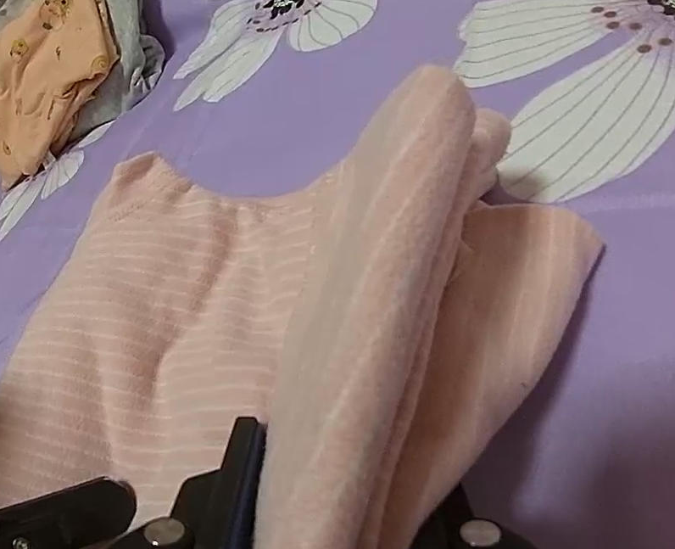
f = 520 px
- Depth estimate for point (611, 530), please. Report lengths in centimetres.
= 9.1
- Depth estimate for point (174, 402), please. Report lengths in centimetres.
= 15.0
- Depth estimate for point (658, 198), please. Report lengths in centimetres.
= 13.2
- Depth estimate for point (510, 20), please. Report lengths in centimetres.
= 22.0
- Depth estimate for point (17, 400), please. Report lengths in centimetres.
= 15.1
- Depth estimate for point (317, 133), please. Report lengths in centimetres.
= 24.1
